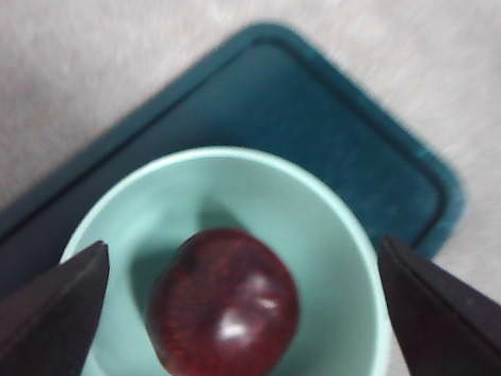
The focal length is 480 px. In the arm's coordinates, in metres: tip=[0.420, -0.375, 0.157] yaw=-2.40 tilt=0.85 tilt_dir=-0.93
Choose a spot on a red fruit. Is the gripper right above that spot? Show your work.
Red fruit: at (222, 319)
Going straight down, the gripper lands at: (231, 293)
Error right in the image ≈ -0.003 m
Error up in the image ≈ -0.008 m
Image right, in the arm's axes = (cos(yaw), sin(yaw)) = (cos(-2.40), sin(-2.40)) = (-0.737, -0.675)
Image up, in the arm's axes = (-sin(yaw), cos(yaw)) = (0.675, -0.737)
Move = error right × image right + error up × image up = -0.003 × (-0.737, -0.675) + (-0.008) × (0.675, -0.737) = (-0.003, 0.008) m
Target = tip + move = (0.420, -0.375) + (-0.003, 0.008) = (0.417, -0.367) m
Distance to move = √((-0.003)² + 0.008²) = 0.009 m
Lined up (within 0.02 m)? 0.009 < 0.02, so yes
